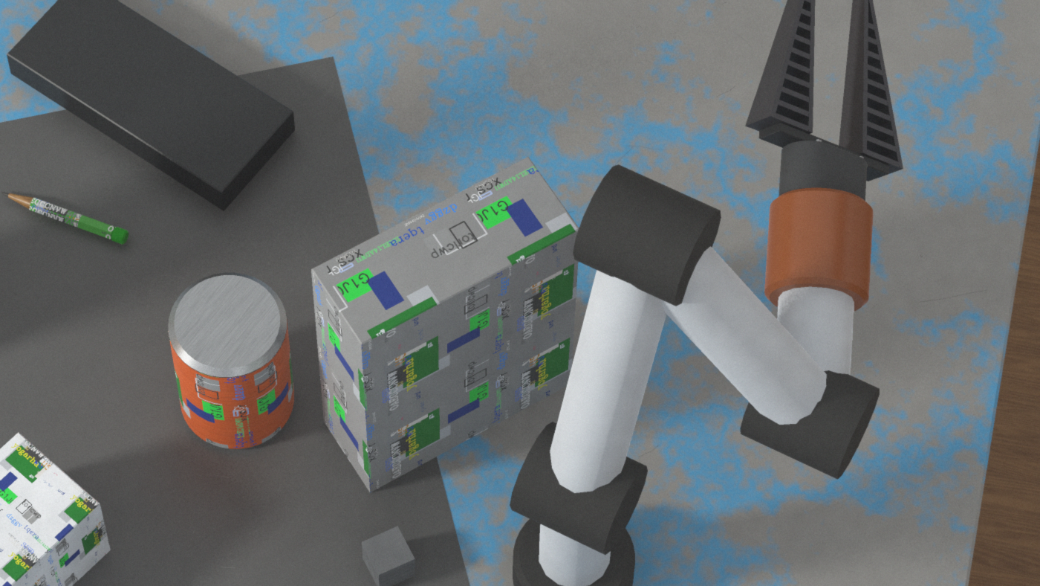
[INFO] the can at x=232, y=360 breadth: 0.07 metres
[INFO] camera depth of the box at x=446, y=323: 2.01 metres
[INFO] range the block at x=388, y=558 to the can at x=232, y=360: 0.16 metres
